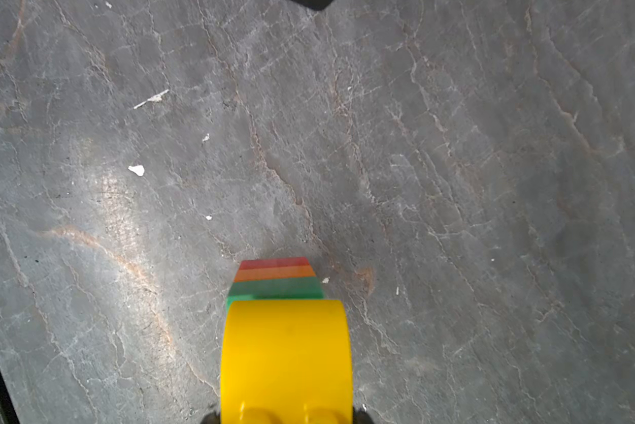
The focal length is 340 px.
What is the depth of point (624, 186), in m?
0.243
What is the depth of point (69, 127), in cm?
22.5
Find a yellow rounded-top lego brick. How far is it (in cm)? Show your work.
Location: (287, 377)
Endpoints: (221, 420), (351, 420)
Apparent size = 351 - 221 = 130 px
Actual size ≈ 3.1 cm
Depth = focal length · actual size / apparent size = 340 · 3.1 / 130 = 8.1 cm
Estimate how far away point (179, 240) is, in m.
0.236
